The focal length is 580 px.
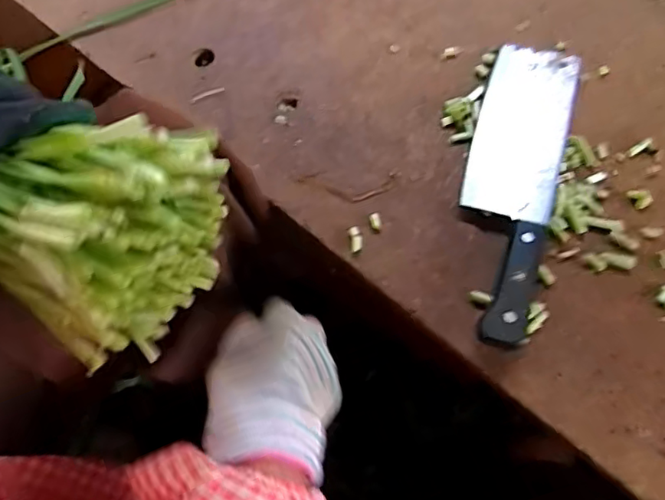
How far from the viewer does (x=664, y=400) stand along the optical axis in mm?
397

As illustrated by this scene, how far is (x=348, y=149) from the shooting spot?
48.3 cm

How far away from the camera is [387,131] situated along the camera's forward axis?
1.620 feet

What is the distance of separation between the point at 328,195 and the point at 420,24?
0.205m

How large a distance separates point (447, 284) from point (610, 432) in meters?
0.147

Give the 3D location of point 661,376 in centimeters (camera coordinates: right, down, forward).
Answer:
(23.0, 8.8, 40.4)

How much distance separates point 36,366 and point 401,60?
15.20 inches

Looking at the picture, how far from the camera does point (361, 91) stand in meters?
0.513

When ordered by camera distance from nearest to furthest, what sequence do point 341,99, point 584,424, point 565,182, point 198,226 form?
1. point 198,226
2. point 584,424
3. point 565,182
4. point 341,99

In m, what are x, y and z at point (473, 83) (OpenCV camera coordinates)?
(0.123, -0.145, 0.504)

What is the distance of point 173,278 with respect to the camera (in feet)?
1.013

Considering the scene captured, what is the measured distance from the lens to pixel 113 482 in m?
0.411

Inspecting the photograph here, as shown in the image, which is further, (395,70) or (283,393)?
(395,70)

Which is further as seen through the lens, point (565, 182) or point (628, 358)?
point (565, 182)

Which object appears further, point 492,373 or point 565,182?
point 565,182

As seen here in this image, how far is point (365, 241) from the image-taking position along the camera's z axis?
44.8 cm

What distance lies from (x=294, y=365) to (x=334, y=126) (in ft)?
0.748

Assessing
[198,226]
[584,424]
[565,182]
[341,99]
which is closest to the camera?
[198,226]

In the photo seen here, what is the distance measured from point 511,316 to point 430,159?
15.1 cm

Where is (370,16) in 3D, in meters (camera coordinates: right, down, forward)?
(0.036, -0.223, 0.554)

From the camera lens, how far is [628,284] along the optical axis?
426 mm

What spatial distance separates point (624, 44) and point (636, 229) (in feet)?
0.644

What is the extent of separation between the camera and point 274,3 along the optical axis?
566 millimetres
